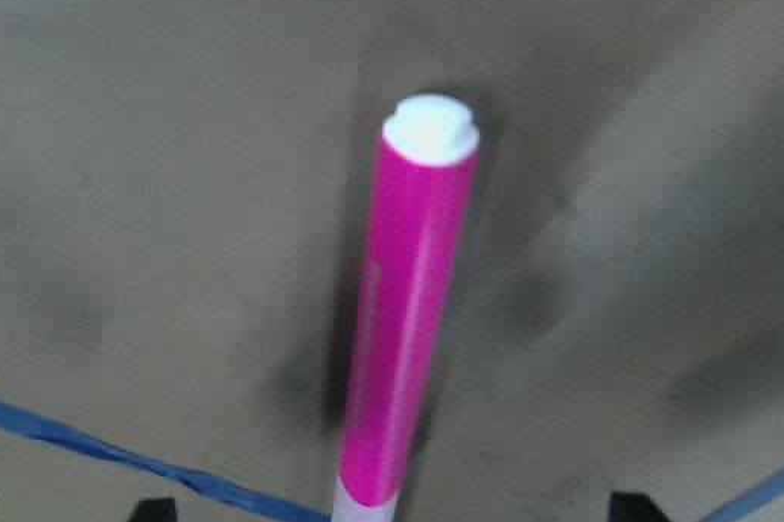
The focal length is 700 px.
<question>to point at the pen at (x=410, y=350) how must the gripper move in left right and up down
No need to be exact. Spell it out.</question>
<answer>zero centimetres right; four centimetres up</answer>
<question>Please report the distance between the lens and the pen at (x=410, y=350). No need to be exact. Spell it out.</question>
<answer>thirteen centimetres</answer>
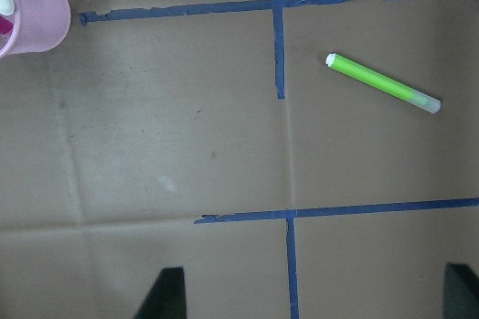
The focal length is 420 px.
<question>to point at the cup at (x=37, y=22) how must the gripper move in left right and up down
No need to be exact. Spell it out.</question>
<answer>twenty-three centimetres left; thirteen centimetres up</answer>
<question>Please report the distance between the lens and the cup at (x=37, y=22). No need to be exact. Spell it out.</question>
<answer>thirty-eight centimetres</answer>
